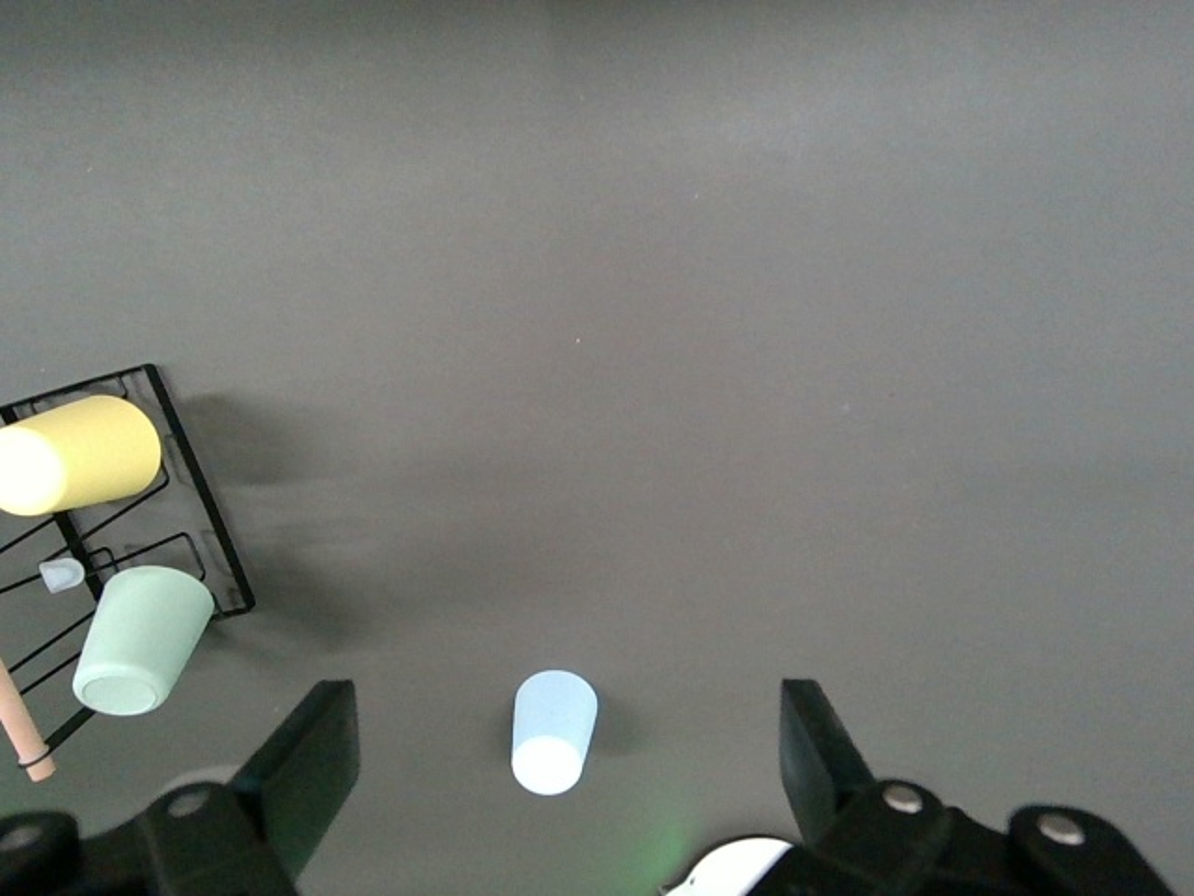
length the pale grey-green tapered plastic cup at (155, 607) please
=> around 10.5cm
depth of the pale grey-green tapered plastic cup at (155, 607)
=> Roughly 51.8cm from the viewpoint.
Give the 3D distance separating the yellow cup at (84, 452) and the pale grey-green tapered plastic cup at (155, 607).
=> I get 12.5cm.
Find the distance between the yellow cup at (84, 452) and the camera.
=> I'd say 46.5cm.
